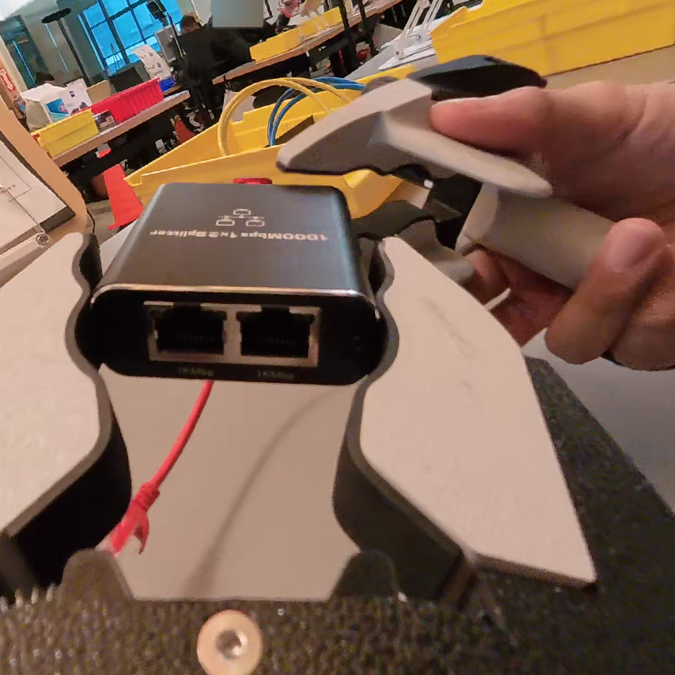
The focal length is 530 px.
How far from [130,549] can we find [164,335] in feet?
0.69

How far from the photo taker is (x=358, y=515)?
0.259 ft

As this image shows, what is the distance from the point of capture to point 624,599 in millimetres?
67

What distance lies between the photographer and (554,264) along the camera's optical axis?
0.19 m

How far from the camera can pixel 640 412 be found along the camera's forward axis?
10.33 inches

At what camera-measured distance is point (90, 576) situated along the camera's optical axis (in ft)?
0.18

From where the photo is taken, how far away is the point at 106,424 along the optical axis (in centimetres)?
7.2

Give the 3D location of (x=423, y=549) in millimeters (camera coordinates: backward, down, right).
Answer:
(-71, 25, 9)

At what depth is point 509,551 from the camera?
0.07 meters

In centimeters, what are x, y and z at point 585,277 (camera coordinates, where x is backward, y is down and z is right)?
(-18.6, -2.1, 7.5)

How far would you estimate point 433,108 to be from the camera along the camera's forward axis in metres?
0.16

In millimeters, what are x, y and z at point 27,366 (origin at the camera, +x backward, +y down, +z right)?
(-78, 5, -50)

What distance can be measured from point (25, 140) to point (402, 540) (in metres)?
0.57

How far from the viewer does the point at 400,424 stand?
0.265 ft
